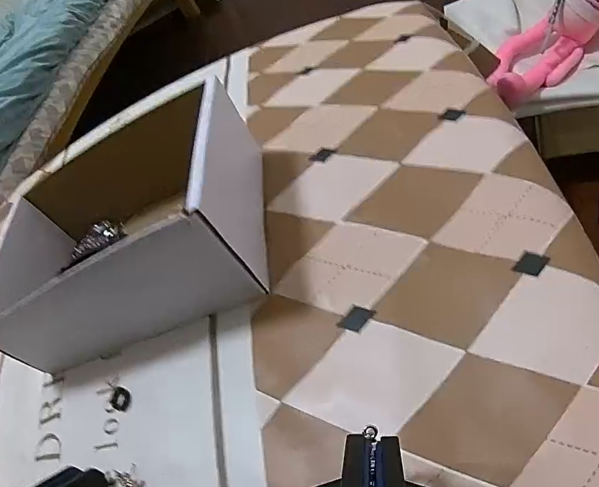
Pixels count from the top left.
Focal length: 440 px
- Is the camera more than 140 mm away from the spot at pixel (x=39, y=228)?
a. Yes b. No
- a
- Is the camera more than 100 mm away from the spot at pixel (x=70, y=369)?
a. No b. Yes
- b
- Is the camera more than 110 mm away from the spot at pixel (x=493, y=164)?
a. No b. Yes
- b
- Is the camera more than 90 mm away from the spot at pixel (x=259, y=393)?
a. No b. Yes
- b
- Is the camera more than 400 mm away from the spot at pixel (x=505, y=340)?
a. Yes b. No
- b
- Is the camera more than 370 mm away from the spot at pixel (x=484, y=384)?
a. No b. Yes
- a
